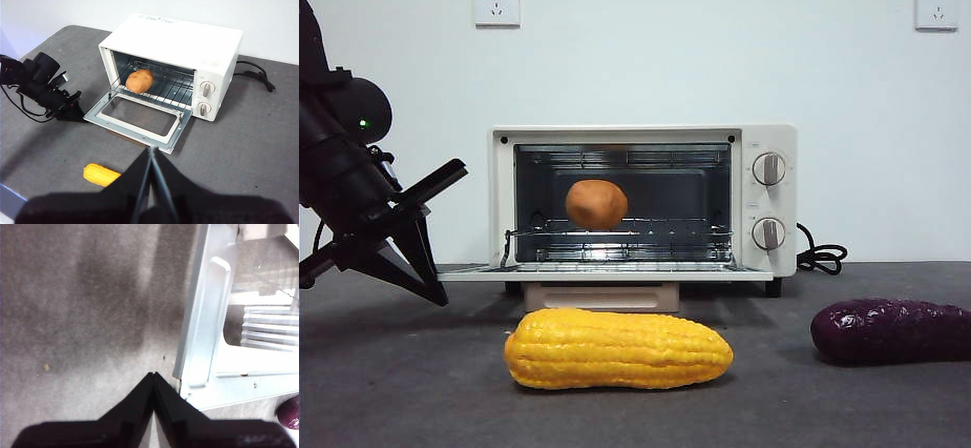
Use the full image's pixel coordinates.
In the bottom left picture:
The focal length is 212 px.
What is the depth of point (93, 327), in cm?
13.0
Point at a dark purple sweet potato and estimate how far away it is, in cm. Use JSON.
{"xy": [289, 413], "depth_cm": 33.1}
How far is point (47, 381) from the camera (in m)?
0.120
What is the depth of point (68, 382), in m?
0.128
